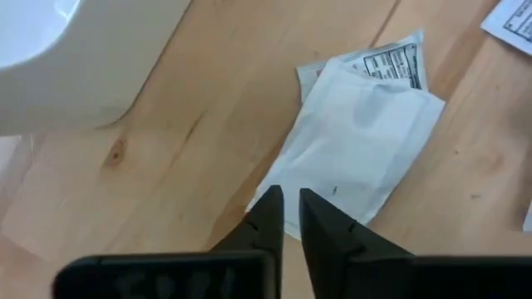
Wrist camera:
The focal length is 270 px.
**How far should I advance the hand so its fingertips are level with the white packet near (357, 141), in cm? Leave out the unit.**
3

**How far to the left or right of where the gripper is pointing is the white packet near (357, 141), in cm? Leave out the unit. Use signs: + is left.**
-3

